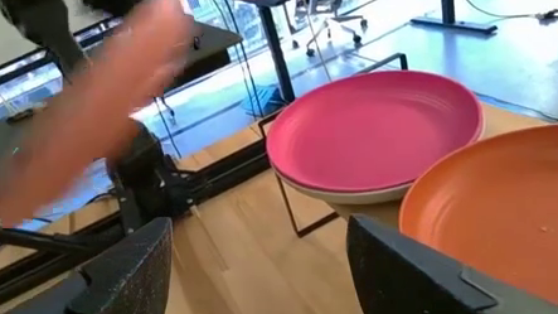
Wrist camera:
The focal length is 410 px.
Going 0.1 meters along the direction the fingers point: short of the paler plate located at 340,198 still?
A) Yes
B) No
A)

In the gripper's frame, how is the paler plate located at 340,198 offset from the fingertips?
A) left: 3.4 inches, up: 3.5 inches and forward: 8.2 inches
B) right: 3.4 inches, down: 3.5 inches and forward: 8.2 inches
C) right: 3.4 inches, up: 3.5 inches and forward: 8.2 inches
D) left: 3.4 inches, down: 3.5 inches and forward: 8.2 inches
B)

